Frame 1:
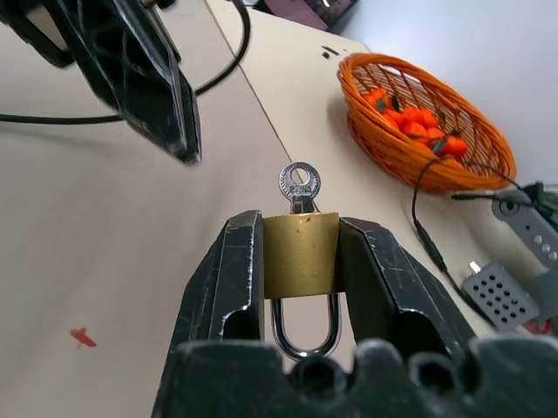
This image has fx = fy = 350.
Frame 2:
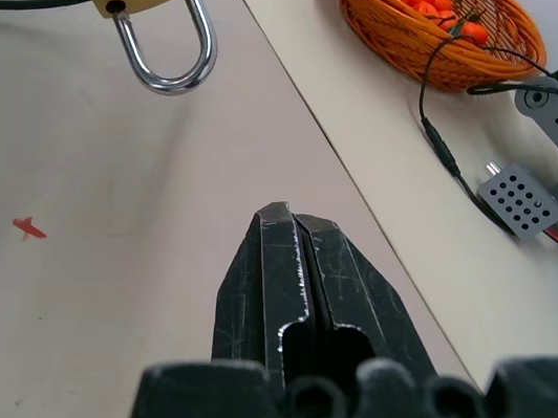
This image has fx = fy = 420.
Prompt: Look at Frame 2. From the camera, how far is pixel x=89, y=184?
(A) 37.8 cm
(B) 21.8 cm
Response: (B) 21.8 cm

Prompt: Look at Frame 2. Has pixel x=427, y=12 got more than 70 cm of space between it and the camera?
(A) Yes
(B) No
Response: (B) No

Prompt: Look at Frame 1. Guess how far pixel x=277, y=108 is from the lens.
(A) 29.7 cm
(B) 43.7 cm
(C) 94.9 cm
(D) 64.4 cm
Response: (B) 43.7 cm

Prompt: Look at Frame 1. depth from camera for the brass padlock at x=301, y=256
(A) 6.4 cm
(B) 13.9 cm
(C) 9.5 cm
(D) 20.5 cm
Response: (C) 9.5 cm

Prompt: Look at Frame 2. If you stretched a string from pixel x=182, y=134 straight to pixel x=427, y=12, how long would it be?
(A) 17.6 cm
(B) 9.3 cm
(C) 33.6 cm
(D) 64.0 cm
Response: (C) 33.6 cm

